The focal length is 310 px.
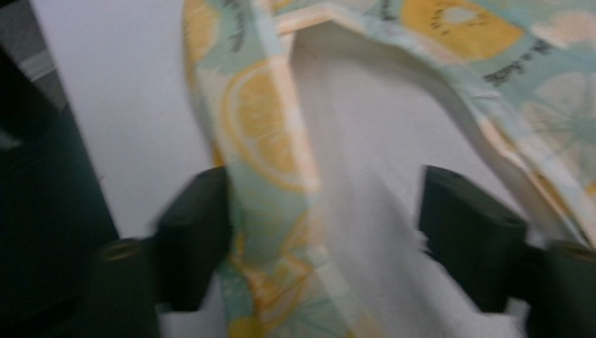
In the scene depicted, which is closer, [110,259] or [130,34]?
[110,259]

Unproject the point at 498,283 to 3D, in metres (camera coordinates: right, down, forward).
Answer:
(0.043, 0.025, 0.065)

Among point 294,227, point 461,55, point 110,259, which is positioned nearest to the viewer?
point 110,259

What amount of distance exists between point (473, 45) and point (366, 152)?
6.0 centimetres

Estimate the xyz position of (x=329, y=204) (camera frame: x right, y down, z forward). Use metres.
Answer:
(0.013, 0.014, 0.123)

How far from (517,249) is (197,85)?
4.65 inches

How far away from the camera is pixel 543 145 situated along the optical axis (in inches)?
4.59

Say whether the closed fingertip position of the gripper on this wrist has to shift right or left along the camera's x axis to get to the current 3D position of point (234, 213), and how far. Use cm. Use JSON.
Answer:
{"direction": "left", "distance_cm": 2.8}

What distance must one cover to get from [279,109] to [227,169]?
0.097 feet

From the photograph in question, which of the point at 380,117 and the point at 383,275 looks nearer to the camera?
the point at 383,275

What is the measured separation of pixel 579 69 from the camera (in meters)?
0.110

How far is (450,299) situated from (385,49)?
0.362ft

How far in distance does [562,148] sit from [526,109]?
19 mm

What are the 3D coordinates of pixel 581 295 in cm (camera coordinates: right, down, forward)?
(4.7, 2.1, 5.0)

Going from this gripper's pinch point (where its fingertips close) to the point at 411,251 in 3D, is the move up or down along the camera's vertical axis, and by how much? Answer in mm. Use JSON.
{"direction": "down", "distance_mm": 24}

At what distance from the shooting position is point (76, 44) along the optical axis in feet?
0.540

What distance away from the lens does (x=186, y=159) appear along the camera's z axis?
13.6 centimetres

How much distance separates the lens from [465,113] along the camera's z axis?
13.1 cm

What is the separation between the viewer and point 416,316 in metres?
0.107

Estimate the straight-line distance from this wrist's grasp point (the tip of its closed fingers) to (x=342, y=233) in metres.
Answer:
0.021

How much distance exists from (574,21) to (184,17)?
0.584ft

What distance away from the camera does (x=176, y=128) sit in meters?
0.141

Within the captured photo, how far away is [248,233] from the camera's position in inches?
3.63

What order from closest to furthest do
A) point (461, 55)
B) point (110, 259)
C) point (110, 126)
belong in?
point (110, 259) < point (461, 55) < point (110, 126)

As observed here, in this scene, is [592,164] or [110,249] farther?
[592,164]

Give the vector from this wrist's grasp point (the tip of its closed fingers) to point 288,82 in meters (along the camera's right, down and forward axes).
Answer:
(-0.012, -0.039, 0.002)

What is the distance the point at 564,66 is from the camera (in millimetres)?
112
